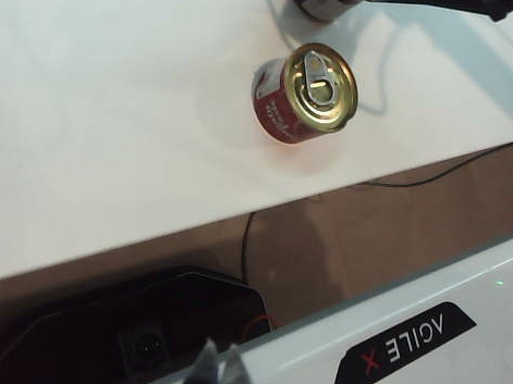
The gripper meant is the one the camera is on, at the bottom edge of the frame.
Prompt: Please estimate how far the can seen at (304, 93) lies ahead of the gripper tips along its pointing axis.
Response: Approximately 8in.

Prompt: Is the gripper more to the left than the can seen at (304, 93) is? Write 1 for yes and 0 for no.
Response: 1

